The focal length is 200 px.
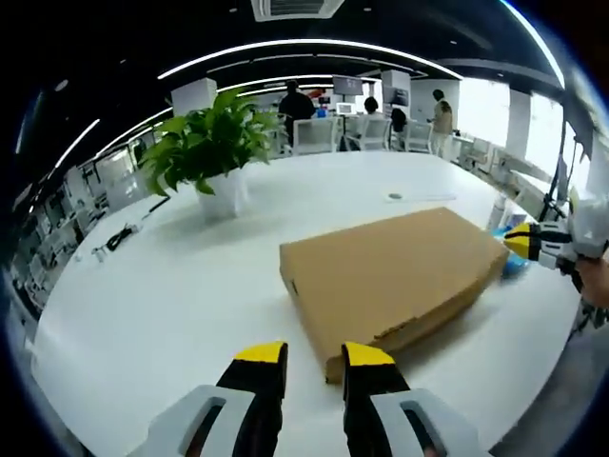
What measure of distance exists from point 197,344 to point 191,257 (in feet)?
0.717

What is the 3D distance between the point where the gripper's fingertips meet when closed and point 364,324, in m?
0.062

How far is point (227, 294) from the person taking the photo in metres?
0.307

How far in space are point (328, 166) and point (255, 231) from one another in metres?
0.507

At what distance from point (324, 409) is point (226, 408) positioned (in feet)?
0.588

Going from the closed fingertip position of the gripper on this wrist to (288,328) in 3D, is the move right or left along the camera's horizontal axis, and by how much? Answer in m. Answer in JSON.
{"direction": "left", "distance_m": 0.032}

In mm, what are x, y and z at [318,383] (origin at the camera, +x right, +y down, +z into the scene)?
(5, 154, 198)

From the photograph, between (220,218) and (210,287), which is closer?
(210,287)

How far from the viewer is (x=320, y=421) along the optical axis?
6.32 inches

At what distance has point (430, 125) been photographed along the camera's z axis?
2.361m

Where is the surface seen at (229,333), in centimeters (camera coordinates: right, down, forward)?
(-12.0, 11.8, 25.1)

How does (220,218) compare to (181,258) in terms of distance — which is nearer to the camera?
(181,258)

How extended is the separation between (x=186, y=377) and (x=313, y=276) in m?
0.226

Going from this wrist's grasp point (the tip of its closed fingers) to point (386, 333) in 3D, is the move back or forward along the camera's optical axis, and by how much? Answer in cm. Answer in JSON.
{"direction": "forward", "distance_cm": 3.0}

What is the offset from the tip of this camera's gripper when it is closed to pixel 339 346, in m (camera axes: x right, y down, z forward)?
(0.023, 0.027, 0.026)

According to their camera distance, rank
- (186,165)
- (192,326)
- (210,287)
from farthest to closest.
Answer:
(186,165), (210,287), (192,326)

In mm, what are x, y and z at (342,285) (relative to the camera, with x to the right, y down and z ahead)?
(28, 35, 198)

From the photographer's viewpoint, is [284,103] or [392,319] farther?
[284,103]

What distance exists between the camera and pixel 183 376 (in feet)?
0.630

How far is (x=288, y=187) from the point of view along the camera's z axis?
2.070ft

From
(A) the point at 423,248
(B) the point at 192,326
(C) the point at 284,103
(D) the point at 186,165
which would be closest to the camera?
(A) the point at 423,248

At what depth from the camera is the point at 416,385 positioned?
0.179m

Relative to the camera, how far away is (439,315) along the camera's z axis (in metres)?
0.179

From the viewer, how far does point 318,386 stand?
0.195 meters

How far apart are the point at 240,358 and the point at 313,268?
0.144 metres

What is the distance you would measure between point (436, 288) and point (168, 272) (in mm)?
474

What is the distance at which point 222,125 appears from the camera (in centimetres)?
35.6
